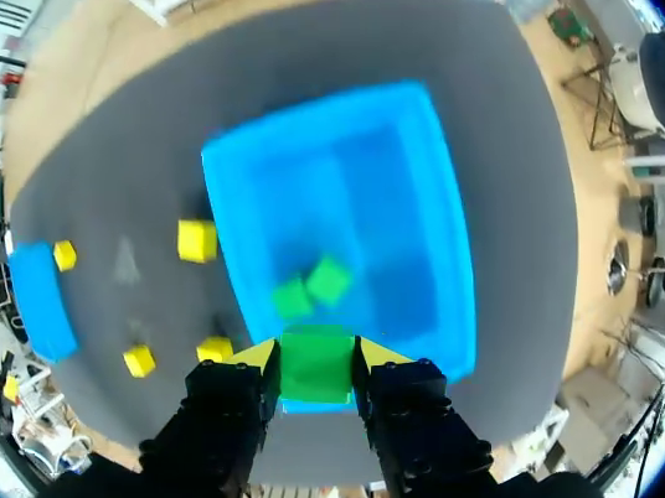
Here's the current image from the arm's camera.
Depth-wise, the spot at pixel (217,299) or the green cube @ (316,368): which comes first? The green cube @ (316,368).
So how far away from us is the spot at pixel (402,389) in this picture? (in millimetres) Approx. 73 mm.
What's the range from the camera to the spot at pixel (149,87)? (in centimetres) Approx. 23 cm.
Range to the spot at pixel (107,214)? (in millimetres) Approx. 258 mm.
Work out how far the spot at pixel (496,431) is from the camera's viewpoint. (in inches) Approx. 10 in.
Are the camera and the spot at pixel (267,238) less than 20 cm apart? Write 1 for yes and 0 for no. 0
